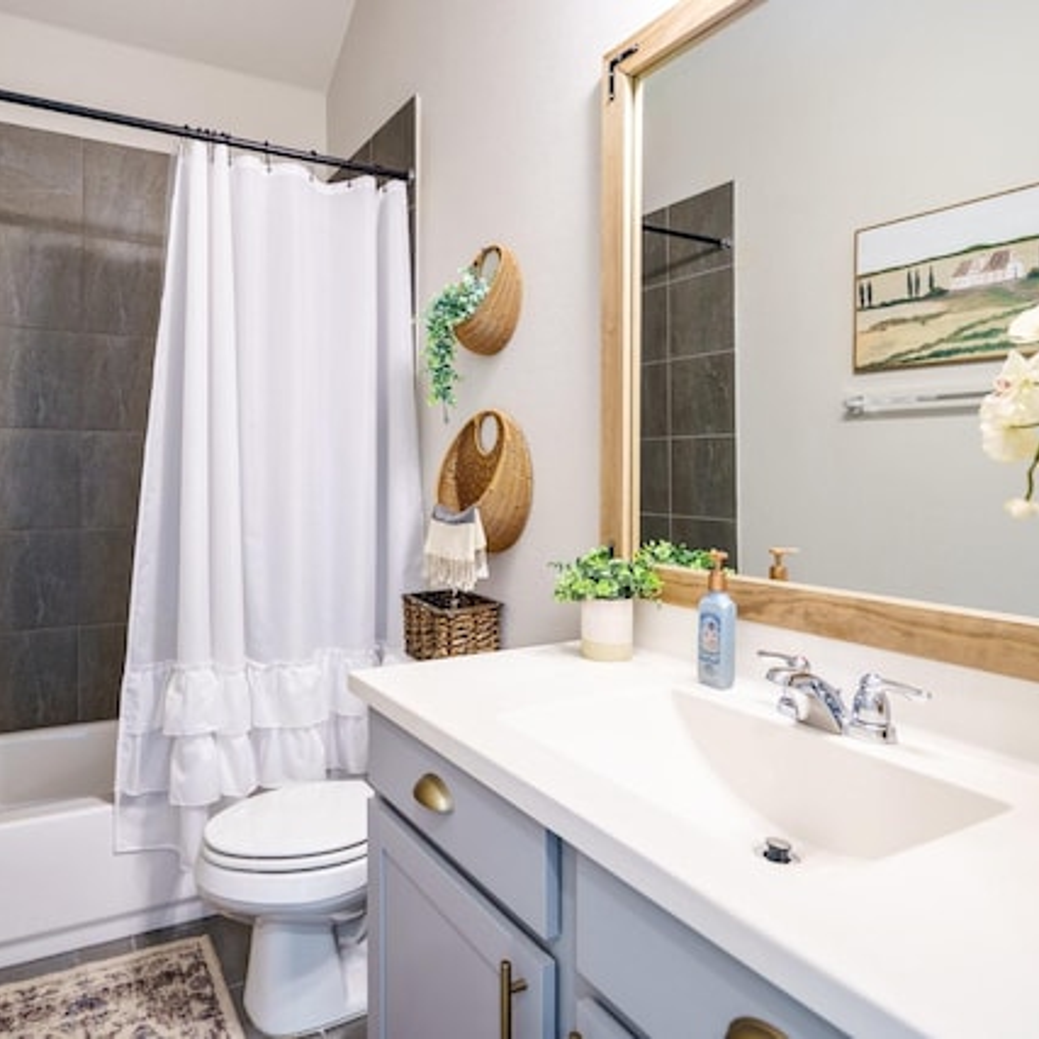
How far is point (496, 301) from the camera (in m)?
1.722
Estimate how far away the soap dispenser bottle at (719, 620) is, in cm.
114.1
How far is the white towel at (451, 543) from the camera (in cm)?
172.0
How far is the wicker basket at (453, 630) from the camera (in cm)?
174.5
